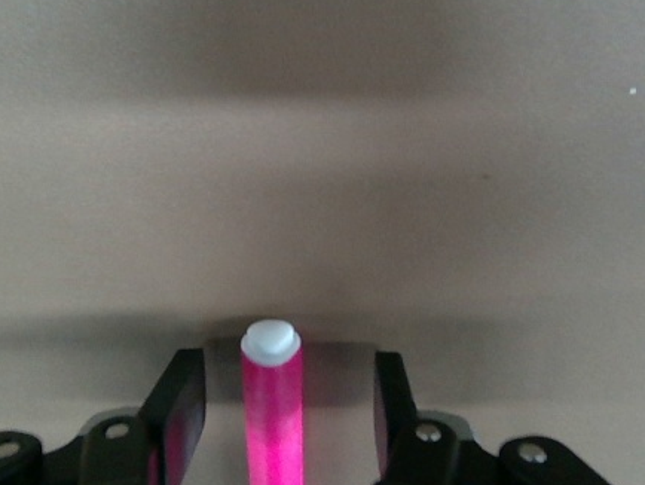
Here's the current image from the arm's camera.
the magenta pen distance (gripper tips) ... 0.02 m
